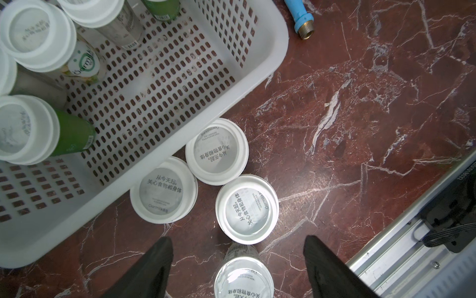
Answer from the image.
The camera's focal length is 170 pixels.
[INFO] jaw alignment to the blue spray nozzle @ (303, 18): 10 centimetres right, 14 centimetres up
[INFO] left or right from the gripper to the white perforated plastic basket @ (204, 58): Left
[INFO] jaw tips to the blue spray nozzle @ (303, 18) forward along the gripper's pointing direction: 24 centimetres
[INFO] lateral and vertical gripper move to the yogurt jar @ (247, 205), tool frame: 1 centimetre right, 6 centimetres down
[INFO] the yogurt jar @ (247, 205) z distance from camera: 19 centimetres
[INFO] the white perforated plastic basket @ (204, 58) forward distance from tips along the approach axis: 23 centimetres
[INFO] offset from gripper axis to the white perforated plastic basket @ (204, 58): 5 centimetres left, 9 centimetres up
